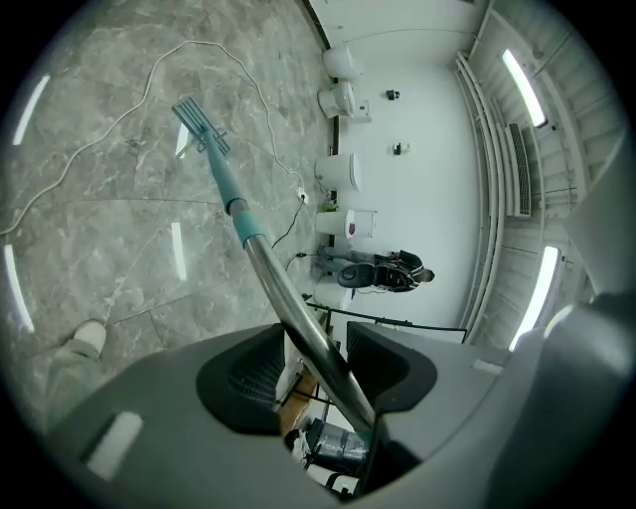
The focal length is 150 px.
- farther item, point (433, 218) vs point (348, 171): point (433, 218)
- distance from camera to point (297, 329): 0.1 meters
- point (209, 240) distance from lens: 0.6 meters
